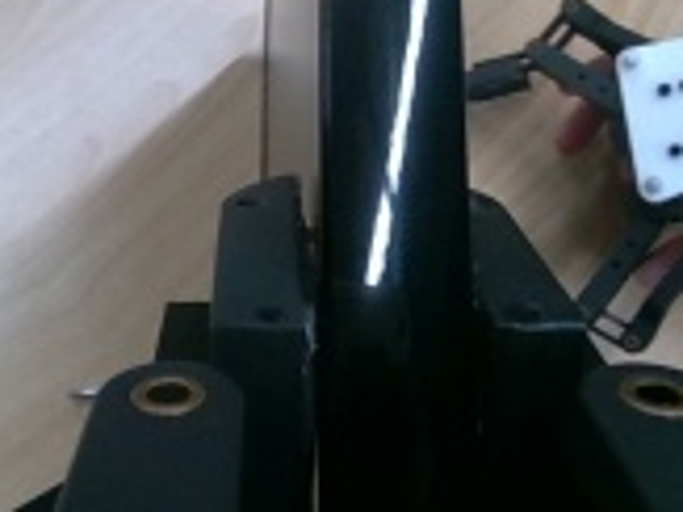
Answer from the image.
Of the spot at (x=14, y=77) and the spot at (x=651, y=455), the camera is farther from the spot at (x=14, y=77).
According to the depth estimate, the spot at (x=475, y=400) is 8.2 cm from the camera.
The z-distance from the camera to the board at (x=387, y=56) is 8.6 cm.
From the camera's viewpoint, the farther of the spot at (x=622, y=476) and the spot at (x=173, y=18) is the spot at (x=173, y=18).
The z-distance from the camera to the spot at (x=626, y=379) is 8.0 cm.
